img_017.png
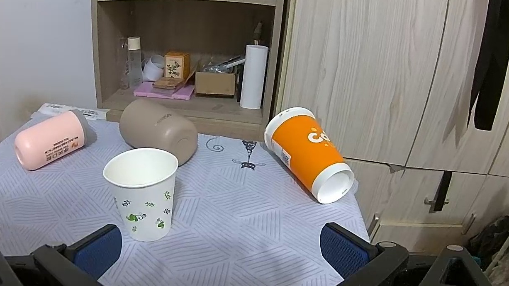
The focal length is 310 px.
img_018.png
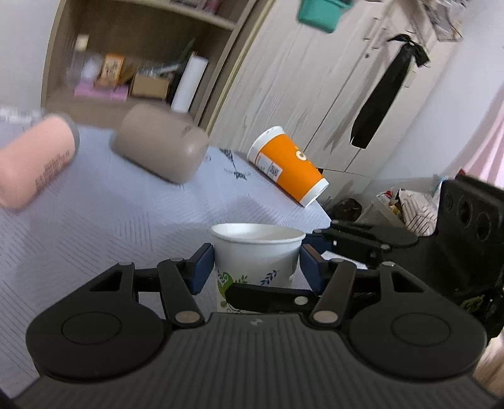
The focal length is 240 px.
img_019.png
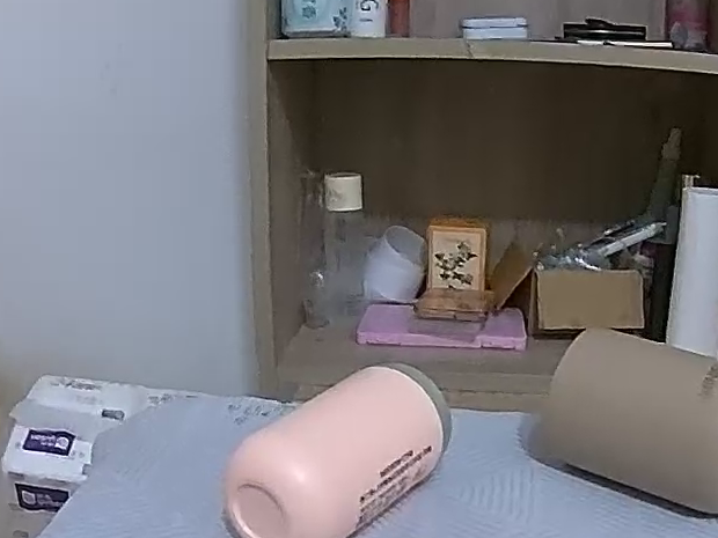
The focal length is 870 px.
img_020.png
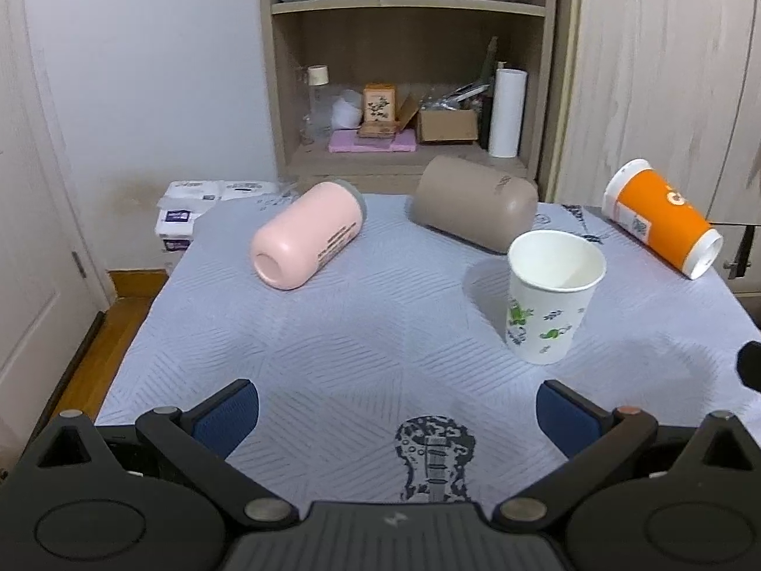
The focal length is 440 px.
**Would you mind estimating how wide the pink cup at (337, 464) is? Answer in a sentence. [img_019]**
The pink cup at (337, 464) is roughly 6.0 cm across.

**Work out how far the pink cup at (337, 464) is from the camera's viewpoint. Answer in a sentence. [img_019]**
Judging by eye, the pink cup at (337, 464) is 35.9 cm from the camera.

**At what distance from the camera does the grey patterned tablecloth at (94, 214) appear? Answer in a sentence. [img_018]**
The distance between the camera and the grey patterned tablecloth at (94, 214) comes out to 19.5 cm.

